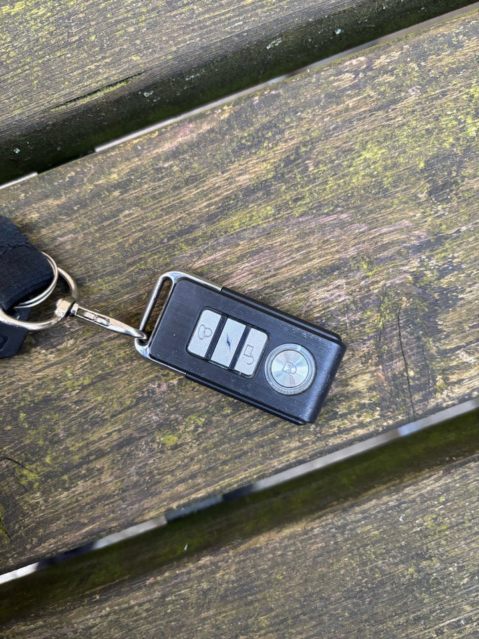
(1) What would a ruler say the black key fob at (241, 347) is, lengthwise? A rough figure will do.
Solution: 6 cm
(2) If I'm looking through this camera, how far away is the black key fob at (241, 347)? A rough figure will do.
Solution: 19 cm
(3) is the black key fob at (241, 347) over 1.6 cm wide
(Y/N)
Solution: Y
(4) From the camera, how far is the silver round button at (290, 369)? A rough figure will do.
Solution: 19 cm
